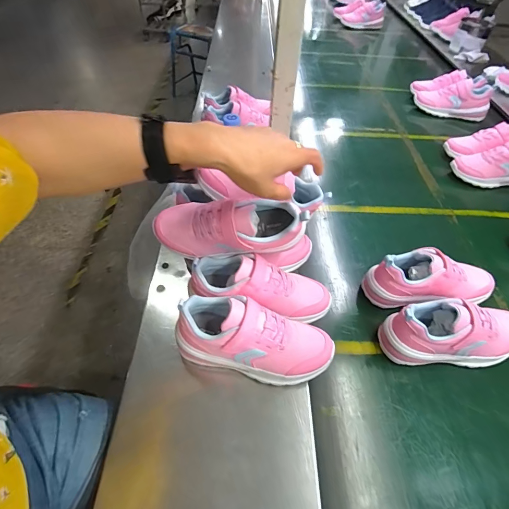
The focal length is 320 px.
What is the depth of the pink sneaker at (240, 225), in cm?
49.2
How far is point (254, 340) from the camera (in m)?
0.416
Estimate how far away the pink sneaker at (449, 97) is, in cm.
108.6
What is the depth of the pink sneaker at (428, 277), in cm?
58.7
